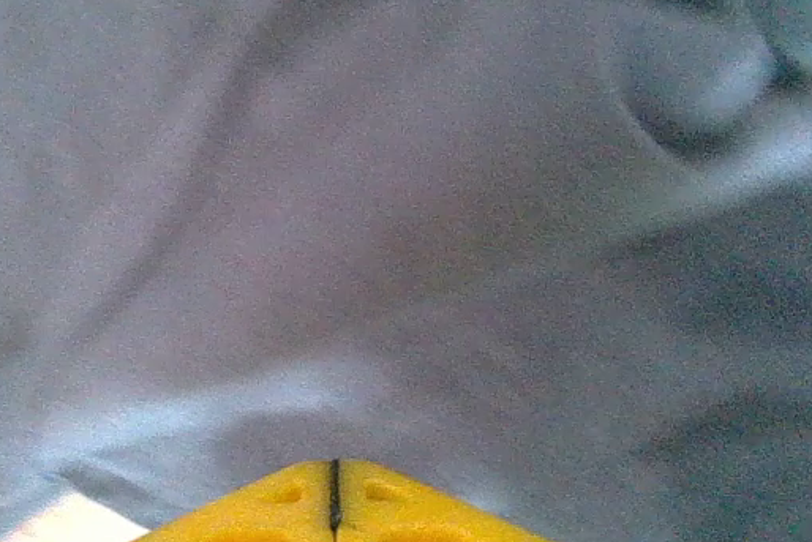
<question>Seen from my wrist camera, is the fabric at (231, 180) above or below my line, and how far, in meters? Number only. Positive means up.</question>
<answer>0.021</answer>
